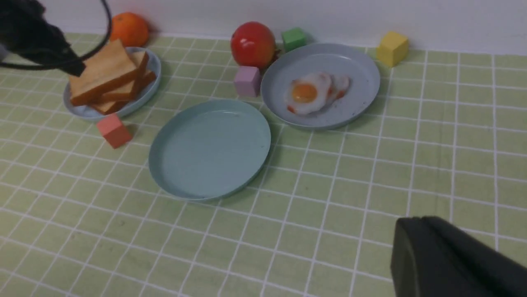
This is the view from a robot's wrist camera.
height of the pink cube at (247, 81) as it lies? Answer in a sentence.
As it sits, the pink cube at (247, 81) is 3.5 centimetres tall.

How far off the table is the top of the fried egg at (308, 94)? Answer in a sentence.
The top of the fried egg at (308, 94) is 2.3 centimetres above the table.

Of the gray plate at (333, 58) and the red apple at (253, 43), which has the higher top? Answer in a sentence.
The one that's taller is the red apple.

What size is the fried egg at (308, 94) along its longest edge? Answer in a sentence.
End to end, the fried egg at (308, 94) spans about 11.1 centimetres.

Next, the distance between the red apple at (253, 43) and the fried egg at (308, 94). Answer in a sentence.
The straight-line distance between the red apple at (253, 43) and the fried egg at (308, 94) is 12.6 centimetres.

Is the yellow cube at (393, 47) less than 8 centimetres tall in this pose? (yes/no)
yes

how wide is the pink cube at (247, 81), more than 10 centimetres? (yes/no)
no

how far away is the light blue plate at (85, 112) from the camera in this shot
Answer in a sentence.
The depth of the light blue plate at (85, 112) is 66.6 centimetres.

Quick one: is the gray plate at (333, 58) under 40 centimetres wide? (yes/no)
yes

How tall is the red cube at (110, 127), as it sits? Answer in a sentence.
The red cube at (110, 127) stands 3.5 centimetres high.

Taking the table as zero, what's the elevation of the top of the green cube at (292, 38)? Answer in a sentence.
Measured up from the table, the highest point of the green cube at (292, 38) is at 3.5 centimetres.

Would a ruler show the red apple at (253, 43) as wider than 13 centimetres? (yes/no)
no

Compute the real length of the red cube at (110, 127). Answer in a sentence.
The estimate for the length of the red cube at (110, 127) is 5.1 centimetres.

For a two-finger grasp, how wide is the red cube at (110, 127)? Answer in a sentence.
The red cube at (110, 127) is approximately 3.6 centimetres in width.

